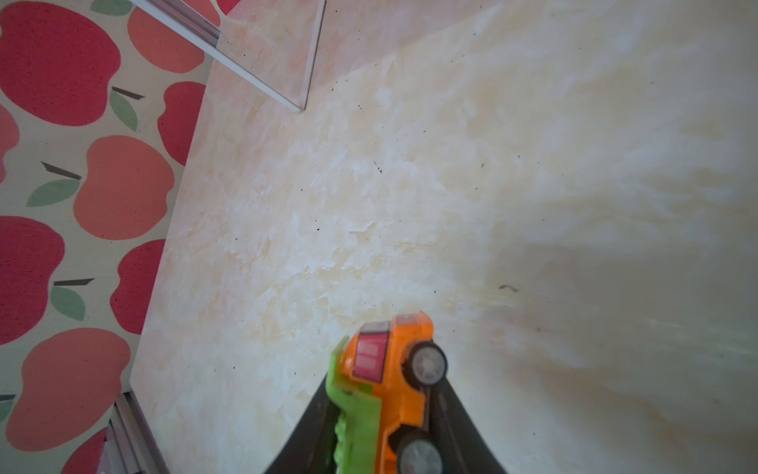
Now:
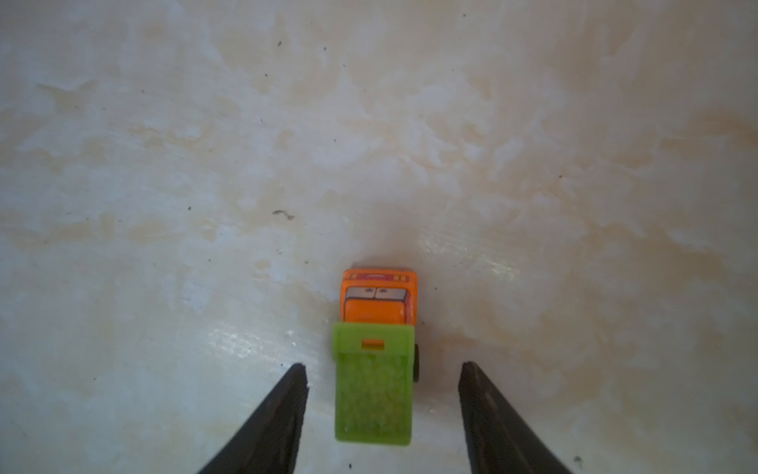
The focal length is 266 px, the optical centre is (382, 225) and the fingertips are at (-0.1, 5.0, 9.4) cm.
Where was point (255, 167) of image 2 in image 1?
[478, 254]
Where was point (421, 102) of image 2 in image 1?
[628, 166]
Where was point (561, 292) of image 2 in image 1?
out of view
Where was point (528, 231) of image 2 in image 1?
out of view
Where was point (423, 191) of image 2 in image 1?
[657, 244]
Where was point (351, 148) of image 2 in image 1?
[561, 222]
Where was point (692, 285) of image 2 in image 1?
out of view
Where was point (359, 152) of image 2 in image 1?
[570, 224]
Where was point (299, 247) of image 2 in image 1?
[528, 316]
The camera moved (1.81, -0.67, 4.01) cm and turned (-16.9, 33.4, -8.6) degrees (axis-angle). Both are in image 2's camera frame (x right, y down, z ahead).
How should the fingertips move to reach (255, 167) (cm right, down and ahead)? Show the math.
In image 1: (478, 254)
Lens distortion: small
With the camera's turn undone = (478, 254) rotated by (16.9, -33.4, 8.6) degrees = (318, 175)
Parallax in x = 318 − 255 = 63 px
Pixels from centre = 318 − 382 = -64 px
Depth = (focal length × move right − pixels from centre × move ahead) ÷ parallax = (266 × 1.81 − (-64) × 4.01) ÷ 63 = (481.46 − (-256.64)) ÷ 63 = 738.1 ÷ 63 = 11.7 cm
Right of the camera ≈ -5.6 cm
Down from the camera ≈ -2.4 cm
Offset = (right, down, depth) − fingertips = (-5.6, -2.4, 11.7) − (-0.1, 5.0, 9.4) = (-5.5, -7.4, 2.3) cm
Between the fingers? no
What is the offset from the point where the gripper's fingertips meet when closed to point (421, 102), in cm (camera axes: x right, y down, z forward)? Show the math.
In image 1: (628, 166)
Lens distortion: small, but non-square pixels can throw off triangulation
Estimated depth ≈ 11.0 cm
Right of the camera ≈ 1.6 cm
Down from the camera ≈ -4.8 cm
Offset = (right, down, depth) − fingertips = (1.6, -4.8, 11.0) − (-0.1, 5.0, 9.4) = (1.7, -9.8, 1.6) cm
Between the fingers? no
